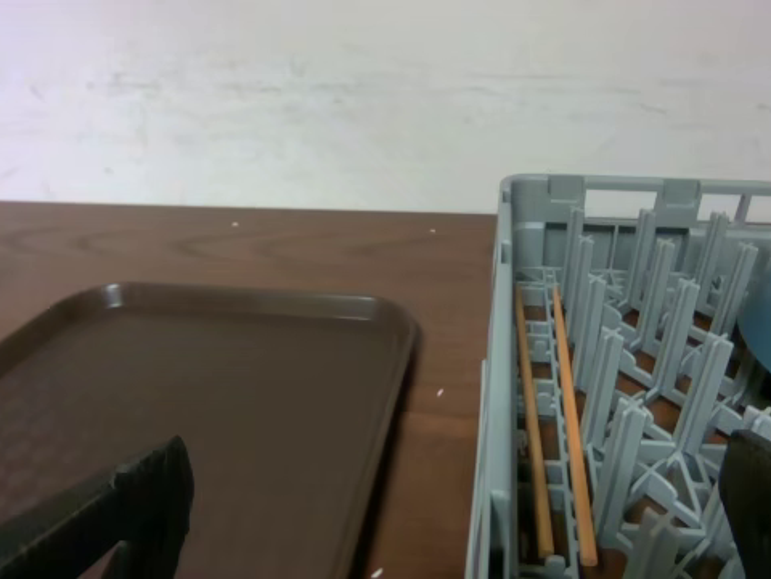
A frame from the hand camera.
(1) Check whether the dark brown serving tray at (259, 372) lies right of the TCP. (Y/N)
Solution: N
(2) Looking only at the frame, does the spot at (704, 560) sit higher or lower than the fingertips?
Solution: lower
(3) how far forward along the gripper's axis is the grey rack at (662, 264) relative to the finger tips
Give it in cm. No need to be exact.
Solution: ~27 centimetres
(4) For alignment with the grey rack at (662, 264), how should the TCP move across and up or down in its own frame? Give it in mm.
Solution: 145 millimetres right, 68 millimetres down
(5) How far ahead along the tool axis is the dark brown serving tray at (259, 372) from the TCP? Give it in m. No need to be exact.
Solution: ~0.24 metres
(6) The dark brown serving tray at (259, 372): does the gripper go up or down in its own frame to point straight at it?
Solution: down
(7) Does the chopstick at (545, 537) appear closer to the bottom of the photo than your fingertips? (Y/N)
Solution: Y
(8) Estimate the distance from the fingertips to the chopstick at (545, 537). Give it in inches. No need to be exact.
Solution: ~7 inches
